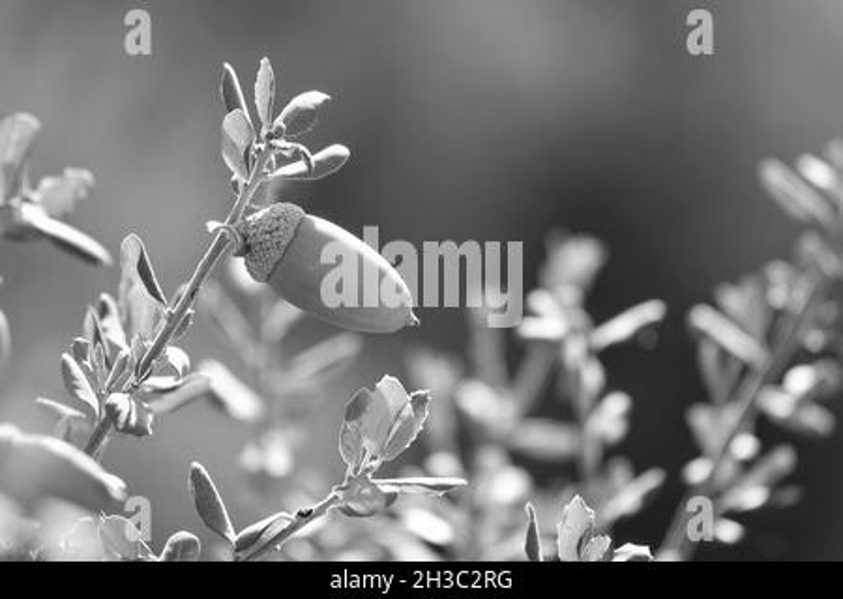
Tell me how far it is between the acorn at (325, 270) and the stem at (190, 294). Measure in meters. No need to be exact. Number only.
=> 0.03
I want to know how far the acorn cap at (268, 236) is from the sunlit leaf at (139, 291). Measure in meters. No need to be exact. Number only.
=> 0.03
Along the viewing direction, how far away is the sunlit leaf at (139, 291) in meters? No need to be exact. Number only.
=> 0.31
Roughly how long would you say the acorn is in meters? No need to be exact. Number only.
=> 0.03
